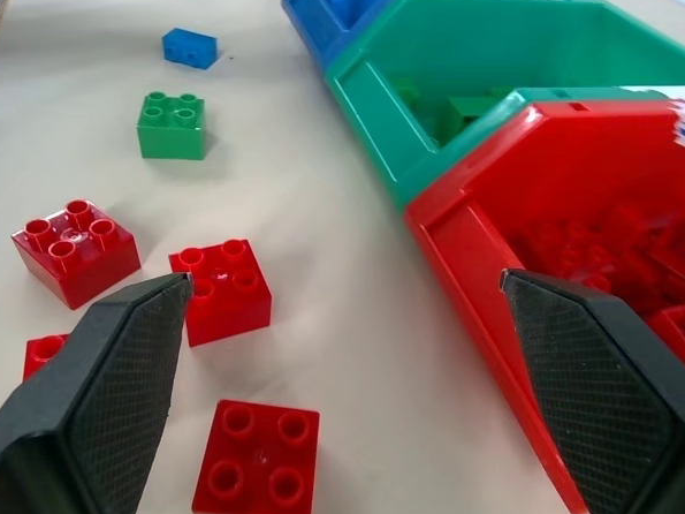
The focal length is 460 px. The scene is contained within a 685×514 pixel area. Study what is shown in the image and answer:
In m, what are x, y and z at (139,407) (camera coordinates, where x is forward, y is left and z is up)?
(0.072, 0.033, -0.024)

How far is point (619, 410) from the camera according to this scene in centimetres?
6.6

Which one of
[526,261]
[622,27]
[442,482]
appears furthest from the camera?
[622,27]

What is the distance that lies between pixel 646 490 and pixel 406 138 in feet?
0.574

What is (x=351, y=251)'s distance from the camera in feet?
0.728

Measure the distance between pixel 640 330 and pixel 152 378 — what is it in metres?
0.080

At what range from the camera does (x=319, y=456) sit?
0.154 metres

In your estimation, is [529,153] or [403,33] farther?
[403,33]

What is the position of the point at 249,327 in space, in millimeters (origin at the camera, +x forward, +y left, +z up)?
(181, 37, -28)

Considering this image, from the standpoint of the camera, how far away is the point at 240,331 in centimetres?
17.9

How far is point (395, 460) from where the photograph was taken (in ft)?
0.512

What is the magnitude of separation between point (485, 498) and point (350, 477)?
0.149ft

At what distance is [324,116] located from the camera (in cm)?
30.5

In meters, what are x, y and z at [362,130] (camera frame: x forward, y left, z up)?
(0.239, -0.010, 0.066)

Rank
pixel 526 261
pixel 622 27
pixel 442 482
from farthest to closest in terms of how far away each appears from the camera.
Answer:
1. pixel 622 27
2. pixel 526 261
3. pixel 442 482

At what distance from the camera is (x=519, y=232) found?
0.211 m

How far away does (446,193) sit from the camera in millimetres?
184

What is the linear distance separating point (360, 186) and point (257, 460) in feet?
0.552

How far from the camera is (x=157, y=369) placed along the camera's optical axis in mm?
80

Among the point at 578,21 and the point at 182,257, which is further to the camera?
the point at 578,21

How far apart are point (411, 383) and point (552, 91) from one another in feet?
0.423

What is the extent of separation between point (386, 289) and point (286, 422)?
0.296ft

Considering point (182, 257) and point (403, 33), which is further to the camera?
point (403, 33)
